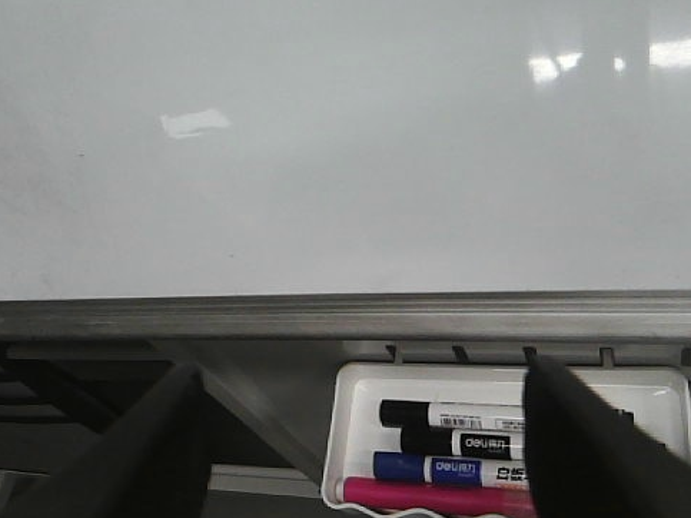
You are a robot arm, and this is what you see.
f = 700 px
Input: The spot at (500, 392) or the spot at (286, 146), farther from camera?
Output: the spot at (500, 392)
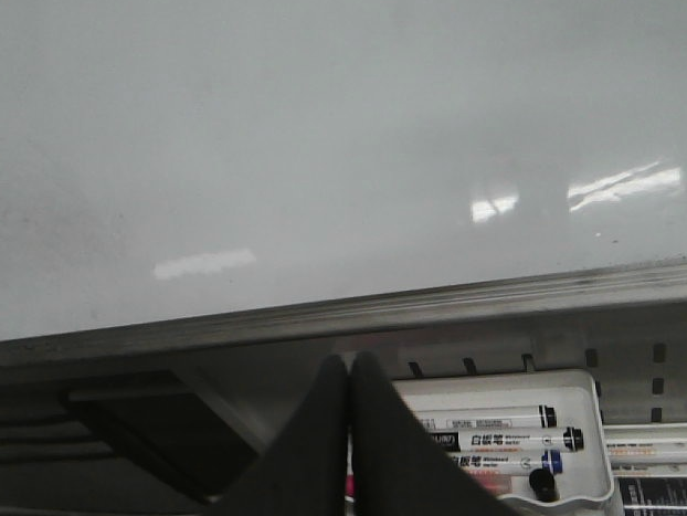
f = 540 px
Input: The spot at (186, 21) or the spot at (176, 381), farther from camera?
Output: the spot at (176, 381)
